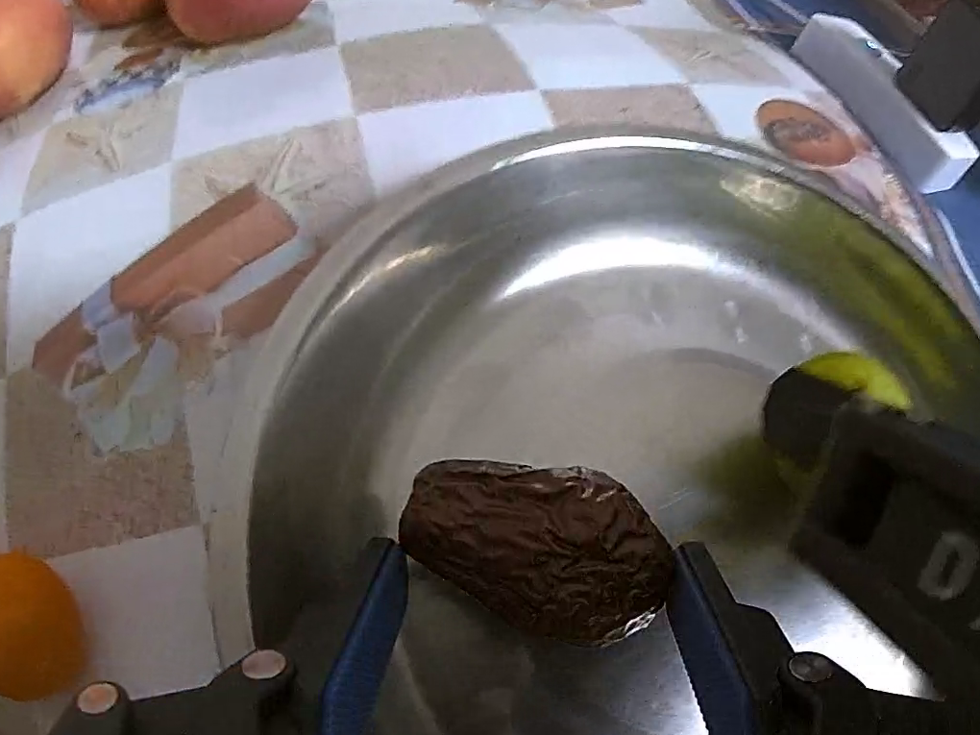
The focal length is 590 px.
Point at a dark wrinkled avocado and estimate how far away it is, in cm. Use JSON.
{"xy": [565, 553], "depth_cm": 10.7}
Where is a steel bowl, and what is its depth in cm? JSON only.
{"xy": [570, 298], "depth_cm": 16.7}
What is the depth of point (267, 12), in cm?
19.2
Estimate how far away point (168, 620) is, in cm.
11.6
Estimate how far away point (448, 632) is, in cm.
12.6
